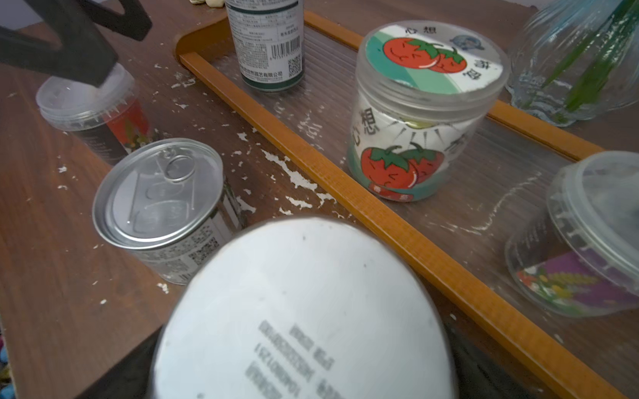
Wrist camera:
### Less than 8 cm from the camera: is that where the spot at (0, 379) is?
no

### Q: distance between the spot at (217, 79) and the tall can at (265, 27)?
8.4 cm

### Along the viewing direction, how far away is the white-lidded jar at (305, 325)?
7.1 cm

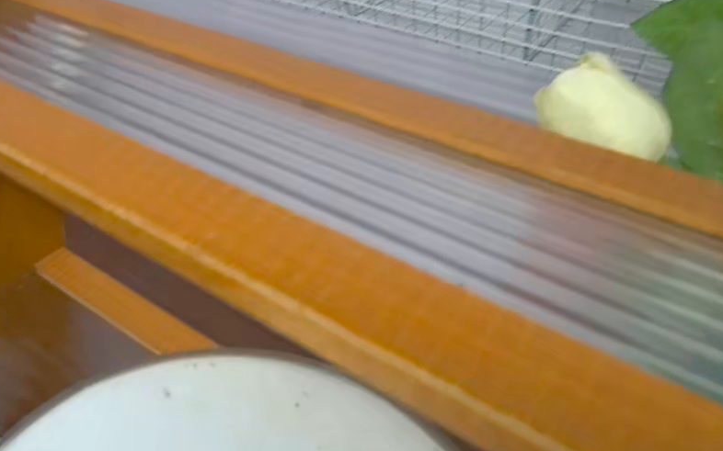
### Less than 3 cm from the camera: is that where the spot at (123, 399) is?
no

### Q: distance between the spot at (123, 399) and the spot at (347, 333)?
3.8 cm

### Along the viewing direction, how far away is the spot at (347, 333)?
10.1 cm

